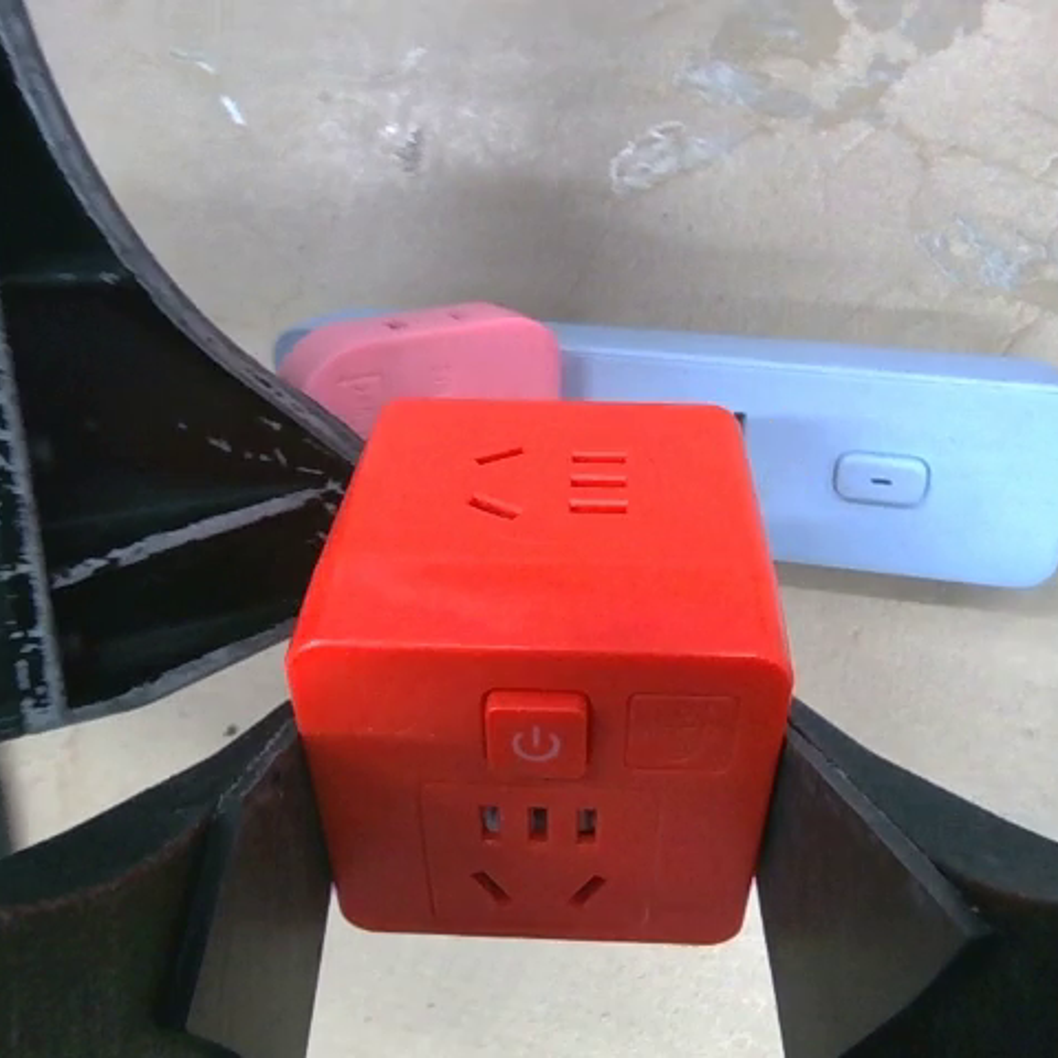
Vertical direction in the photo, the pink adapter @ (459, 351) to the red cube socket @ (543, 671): down.
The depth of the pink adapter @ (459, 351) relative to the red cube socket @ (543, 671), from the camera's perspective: farther.
